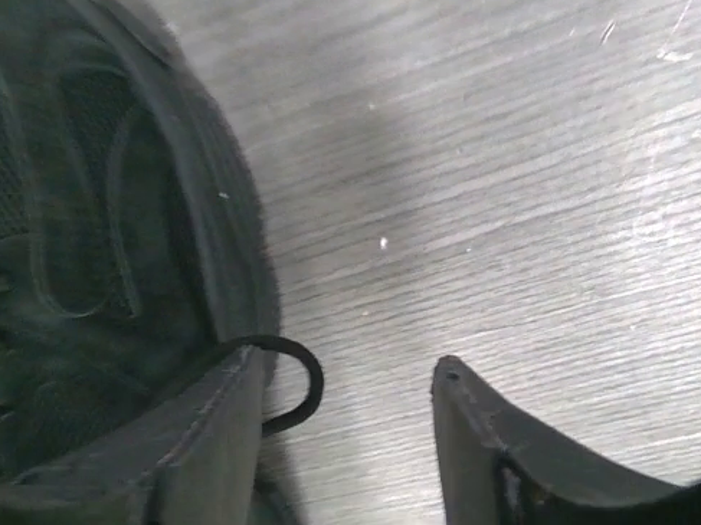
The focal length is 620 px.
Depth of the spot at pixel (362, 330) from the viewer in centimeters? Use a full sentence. The camera is separated from the spot at pixel (362, 330) by 20.5 cm.
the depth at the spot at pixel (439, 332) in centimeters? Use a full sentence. The camera sees the spot at pixel (439, 332) at a depth of 20.1 cm.
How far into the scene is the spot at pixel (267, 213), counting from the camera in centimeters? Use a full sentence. The spot at pixel (267, 213) sits 20.1 cm from the camera.
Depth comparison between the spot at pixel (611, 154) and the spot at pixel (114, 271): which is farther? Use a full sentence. Seen from the camera, of the spot at pixel (611, 154) and the spot at pixel (114, 271) the further one is the spot at pixel (611, 154).
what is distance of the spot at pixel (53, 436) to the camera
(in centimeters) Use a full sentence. The distance between the lens and the spot at pixel (53, 436) is 14.4 cm.
